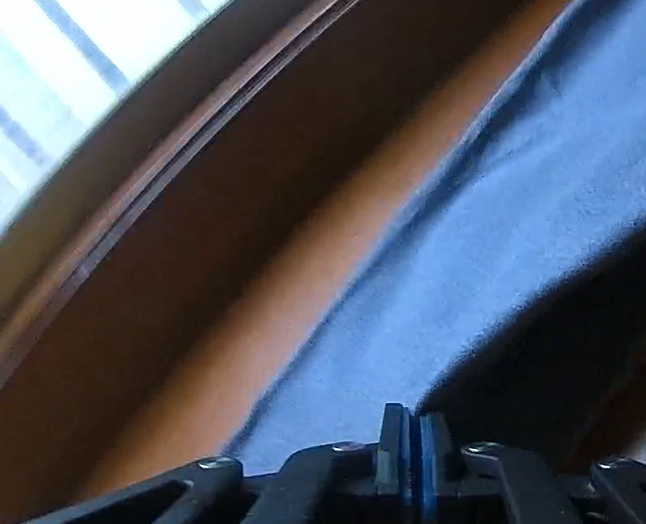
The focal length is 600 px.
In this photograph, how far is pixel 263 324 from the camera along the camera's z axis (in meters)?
0.323

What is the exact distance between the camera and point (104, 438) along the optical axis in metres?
0.356

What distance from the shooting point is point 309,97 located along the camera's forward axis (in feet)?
1.204

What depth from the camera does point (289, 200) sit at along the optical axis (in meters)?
0.375

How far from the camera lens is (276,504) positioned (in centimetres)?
7.8

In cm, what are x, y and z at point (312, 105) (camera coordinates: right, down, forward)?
(-0.9, -9.8, 36.9)

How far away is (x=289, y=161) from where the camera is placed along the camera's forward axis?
0.371m

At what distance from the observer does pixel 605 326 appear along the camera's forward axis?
0.164m

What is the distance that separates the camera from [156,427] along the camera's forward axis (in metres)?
0.322

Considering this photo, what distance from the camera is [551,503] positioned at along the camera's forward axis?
0.241ft

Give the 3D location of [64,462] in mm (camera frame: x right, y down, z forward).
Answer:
(-177, 127, 359)

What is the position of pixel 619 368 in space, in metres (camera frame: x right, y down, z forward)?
(0.087, 0.031, 0.160)
